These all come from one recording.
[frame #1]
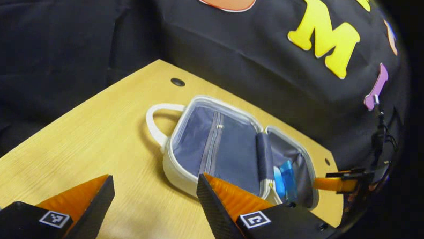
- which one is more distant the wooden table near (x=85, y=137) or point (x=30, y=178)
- the wooden table near (x=85, y=137)
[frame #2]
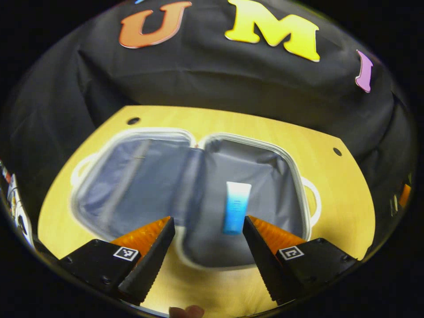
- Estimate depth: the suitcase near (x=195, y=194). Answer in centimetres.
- 20.9 cm
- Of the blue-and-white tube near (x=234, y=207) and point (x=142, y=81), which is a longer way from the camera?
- point (x=142, y=81)
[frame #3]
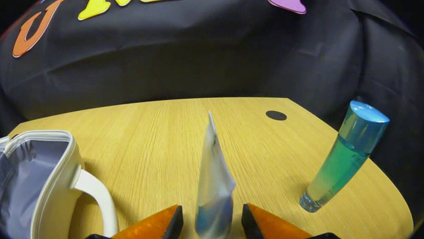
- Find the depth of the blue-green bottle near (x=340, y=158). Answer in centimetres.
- 9.5 cm
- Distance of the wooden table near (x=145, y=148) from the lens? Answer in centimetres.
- 23.8 cm
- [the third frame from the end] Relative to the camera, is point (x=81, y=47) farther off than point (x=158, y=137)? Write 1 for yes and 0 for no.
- 1
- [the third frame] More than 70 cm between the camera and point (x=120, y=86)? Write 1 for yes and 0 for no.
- 0
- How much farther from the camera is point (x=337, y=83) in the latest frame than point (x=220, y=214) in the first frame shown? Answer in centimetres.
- 36.6 cm
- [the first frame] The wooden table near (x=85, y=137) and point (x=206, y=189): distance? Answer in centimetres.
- 22.5 cm
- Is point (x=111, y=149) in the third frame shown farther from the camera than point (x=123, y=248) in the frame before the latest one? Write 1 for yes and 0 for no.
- 1
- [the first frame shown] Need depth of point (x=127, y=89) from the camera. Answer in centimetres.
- 37.9 cm
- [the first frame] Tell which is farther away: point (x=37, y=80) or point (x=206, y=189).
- point (x=37, y=80)
